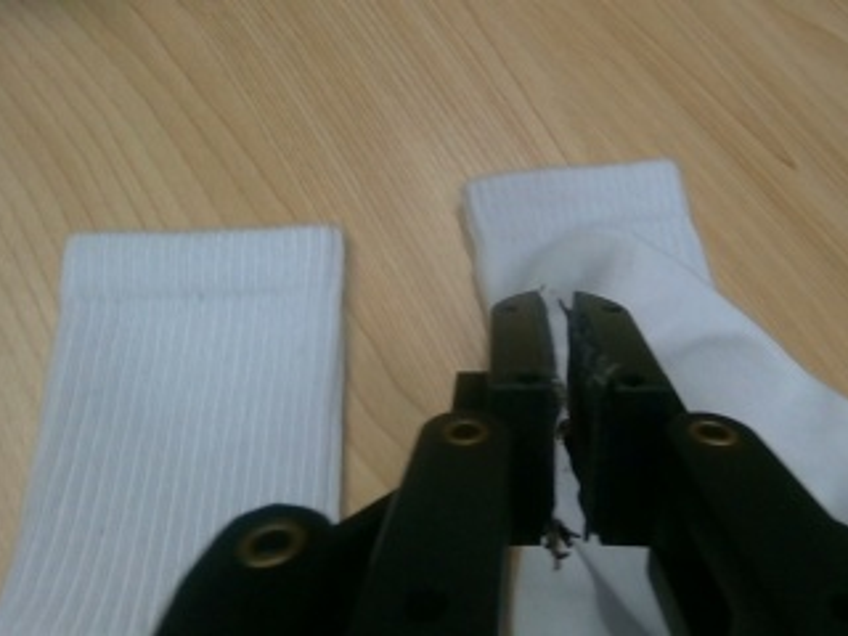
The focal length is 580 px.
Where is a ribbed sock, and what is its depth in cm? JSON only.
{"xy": [186, 398], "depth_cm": 14.4}
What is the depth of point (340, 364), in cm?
15.3
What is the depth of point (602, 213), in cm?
18.0
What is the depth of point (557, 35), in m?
0.209
